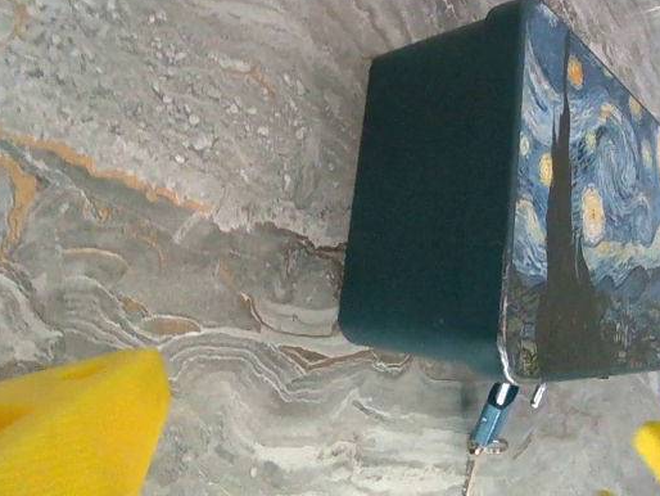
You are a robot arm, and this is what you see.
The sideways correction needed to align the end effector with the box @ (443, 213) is 0.010 m right.
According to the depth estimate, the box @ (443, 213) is 0.164 m from the camera.
